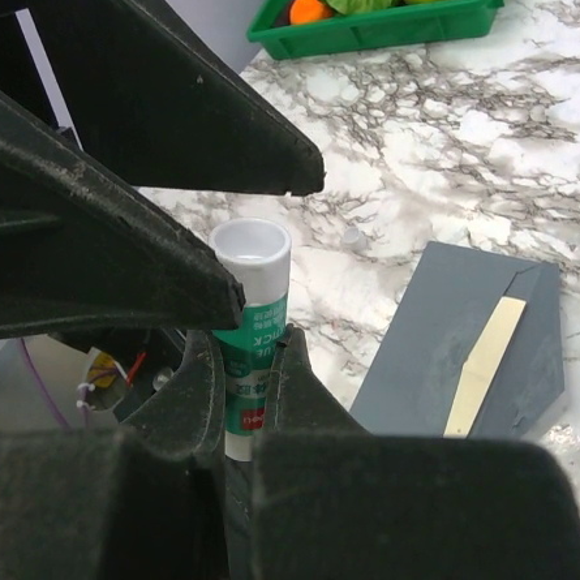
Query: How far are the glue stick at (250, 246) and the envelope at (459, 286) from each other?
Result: Approximately 40.6 centimeters.
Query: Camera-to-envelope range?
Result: Approximately 48.0 centimeters.
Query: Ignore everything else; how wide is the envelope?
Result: Approximately 15.6 centimeters.
